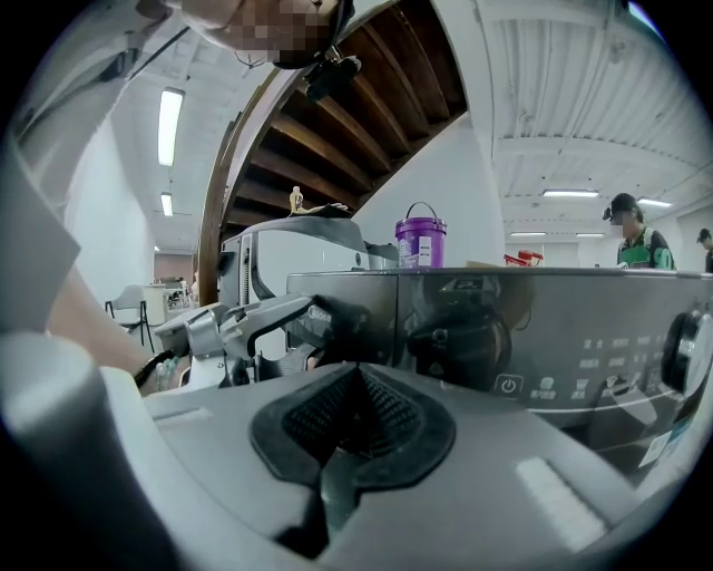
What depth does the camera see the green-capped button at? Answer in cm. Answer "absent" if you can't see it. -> absent
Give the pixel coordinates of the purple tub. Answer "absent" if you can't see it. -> column 419, row 241
